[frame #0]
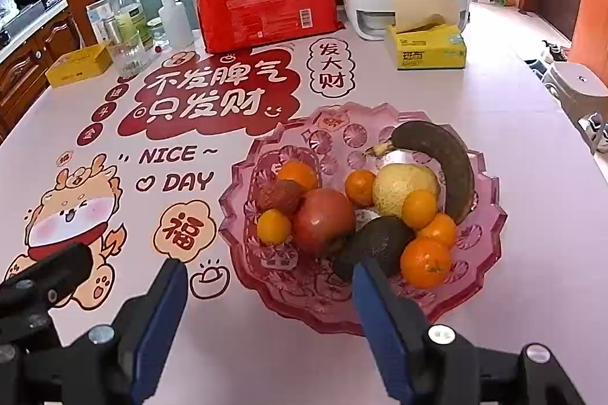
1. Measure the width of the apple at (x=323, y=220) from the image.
I'd put it at 0.066 m.
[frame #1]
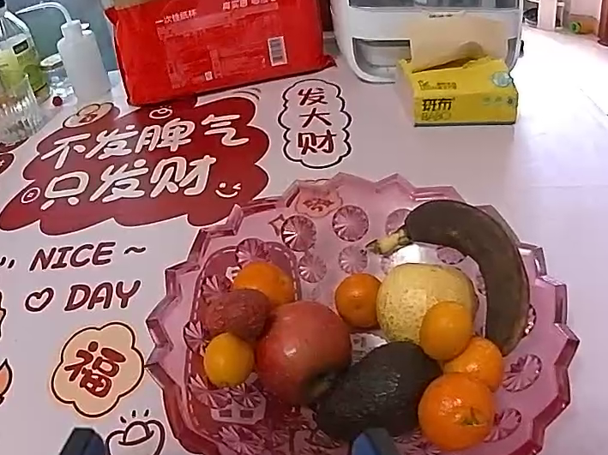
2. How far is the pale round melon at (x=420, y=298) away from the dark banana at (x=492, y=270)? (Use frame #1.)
Estimated: 0.061 m.
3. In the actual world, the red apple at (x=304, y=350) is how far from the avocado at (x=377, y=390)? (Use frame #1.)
That's roughly 0.052 m.
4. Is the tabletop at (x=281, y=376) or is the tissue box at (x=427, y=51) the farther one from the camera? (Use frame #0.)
The tissue box sits farther back.
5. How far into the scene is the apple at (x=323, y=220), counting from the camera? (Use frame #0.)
Somewhere near 0.318 m.
